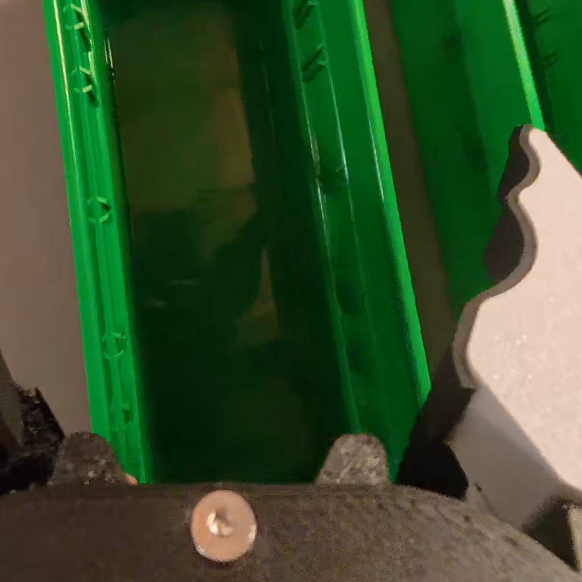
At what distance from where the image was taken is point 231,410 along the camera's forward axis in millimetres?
272

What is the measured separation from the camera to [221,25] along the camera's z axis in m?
0.246

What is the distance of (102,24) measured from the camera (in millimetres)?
230

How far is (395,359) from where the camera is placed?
18.8 cm

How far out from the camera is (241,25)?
24.8 centimetres

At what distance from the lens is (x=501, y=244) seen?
105mm

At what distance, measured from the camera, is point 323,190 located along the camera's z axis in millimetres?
212

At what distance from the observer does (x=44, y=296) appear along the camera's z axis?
0.245 meters
